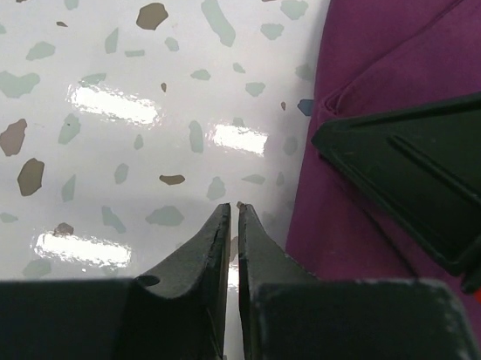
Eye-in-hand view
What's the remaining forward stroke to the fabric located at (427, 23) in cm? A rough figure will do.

13

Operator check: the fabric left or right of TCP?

right

